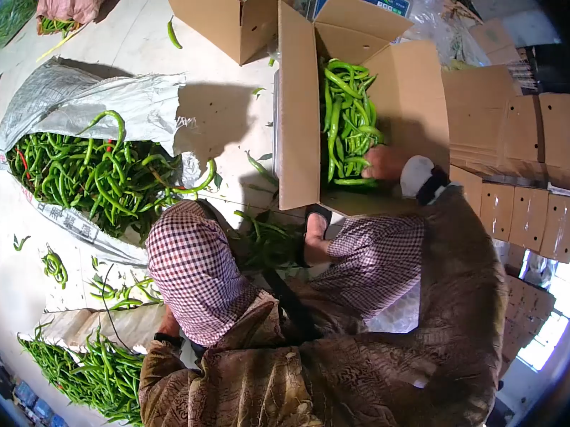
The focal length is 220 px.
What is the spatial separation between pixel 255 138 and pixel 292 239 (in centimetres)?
33.9

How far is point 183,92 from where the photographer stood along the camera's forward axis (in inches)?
22.76

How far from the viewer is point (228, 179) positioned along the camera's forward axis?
636 mm

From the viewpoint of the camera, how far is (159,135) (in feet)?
1.164

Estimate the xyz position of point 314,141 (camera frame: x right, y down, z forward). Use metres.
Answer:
(0.049, -0.115, 0.337)

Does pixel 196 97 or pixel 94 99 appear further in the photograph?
pixel 196 97

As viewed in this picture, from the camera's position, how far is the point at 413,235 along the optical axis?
1.050 ft

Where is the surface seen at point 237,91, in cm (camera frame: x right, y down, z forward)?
(-13.8, -37.1, 58.1)

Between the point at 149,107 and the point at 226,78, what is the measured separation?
32.7cm

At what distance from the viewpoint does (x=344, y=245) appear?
1.624ft

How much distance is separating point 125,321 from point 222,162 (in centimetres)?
65.5

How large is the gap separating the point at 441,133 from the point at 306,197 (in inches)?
11.60

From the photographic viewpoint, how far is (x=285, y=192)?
0.295 metres

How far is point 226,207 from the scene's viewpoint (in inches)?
25.50

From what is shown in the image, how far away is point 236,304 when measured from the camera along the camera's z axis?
13.54 inches

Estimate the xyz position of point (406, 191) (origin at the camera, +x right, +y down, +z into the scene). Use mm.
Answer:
(200, -34, 320)

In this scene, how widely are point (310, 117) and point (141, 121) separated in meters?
0.332

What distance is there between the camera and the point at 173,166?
56.2cm

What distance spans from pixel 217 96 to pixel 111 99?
0.334m
